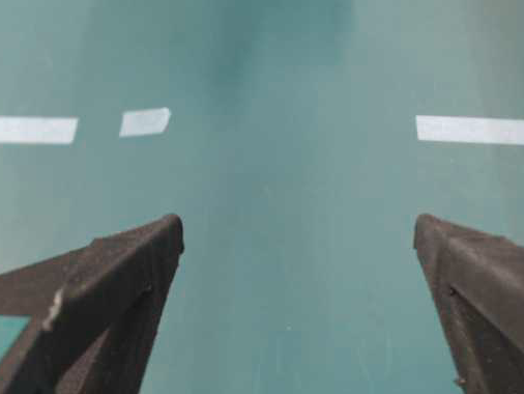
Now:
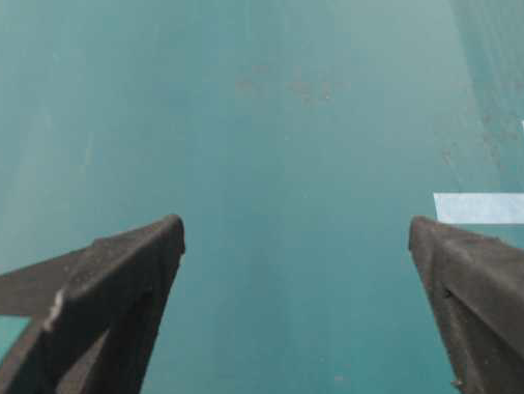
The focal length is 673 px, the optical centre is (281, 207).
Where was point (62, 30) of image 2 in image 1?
out of view
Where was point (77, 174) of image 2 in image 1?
out of view
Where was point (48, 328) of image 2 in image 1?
on the gripper
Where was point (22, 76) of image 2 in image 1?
out of view
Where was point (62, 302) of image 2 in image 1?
on the gripper
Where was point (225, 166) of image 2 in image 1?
out of view
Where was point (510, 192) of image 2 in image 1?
out of view
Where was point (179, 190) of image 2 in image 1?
out of view
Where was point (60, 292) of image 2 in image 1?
on the gripper
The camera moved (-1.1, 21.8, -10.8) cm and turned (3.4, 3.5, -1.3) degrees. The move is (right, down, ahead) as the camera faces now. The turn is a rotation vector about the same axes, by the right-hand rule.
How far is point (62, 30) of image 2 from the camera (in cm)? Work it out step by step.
In image 1: out of view, so can't triangulate
Depth ~ 37.6 cm
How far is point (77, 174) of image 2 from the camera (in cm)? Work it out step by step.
In image 1: out of view, so can't triangulate
Depth ~ 31.5 cm
